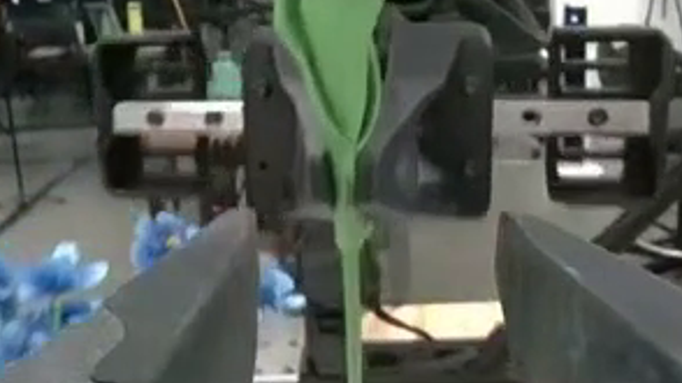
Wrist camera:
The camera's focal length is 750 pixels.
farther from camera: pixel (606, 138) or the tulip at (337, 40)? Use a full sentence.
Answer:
Of pixel (606, 138) and the tulip at (337, 40), the more remote from the camera is pixel (606, 138).
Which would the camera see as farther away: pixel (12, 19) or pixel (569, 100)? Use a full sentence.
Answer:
Of pixel (12, 19) and pixel (569, 100), the more distant from the viewpoint is pixel (12, 19).
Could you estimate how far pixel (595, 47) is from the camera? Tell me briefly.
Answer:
The camera depth at pixel (595, 47) is 24.4 centimetres.
